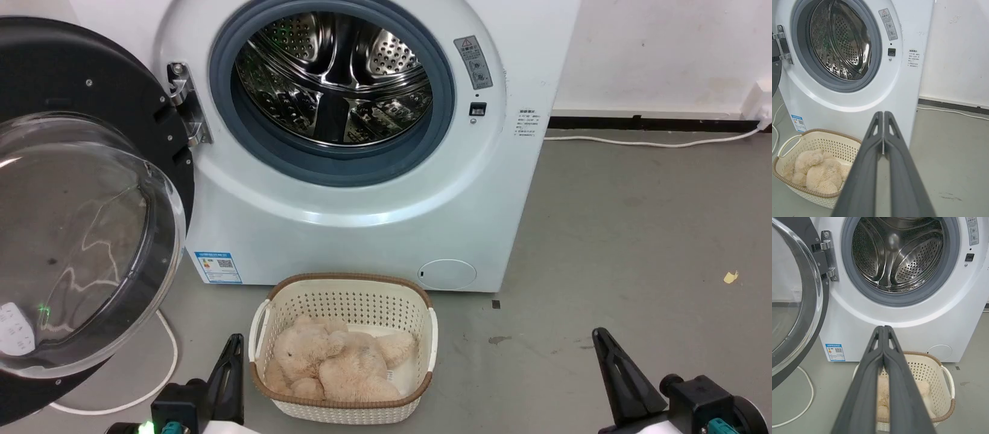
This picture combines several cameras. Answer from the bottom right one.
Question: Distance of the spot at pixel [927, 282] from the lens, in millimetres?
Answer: 481mm, roughly.

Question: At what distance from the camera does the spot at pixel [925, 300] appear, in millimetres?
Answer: Estimated at 502mm.

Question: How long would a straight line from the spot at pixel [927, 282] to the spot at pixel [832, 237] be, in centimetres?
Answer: About 31.7cm apart.

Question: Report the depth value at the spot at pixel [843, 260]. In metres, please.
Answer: Around 0.436m.

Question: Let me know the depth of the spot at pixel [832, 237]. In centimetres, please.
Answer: 40.3cm.

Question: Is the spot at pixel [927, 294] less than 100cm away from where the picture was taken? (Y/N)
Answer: Y.

